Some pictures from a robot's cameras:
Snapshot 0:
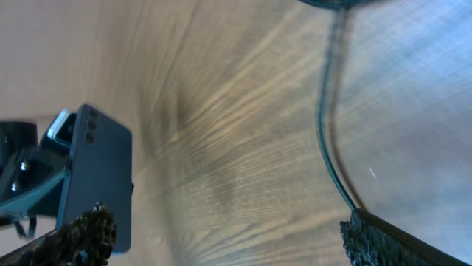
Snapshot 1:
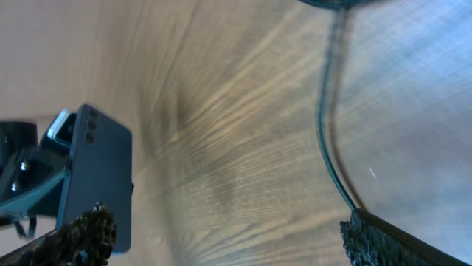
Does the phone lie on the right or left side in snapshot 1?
Left

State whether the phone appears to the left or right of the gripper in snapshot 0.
Left

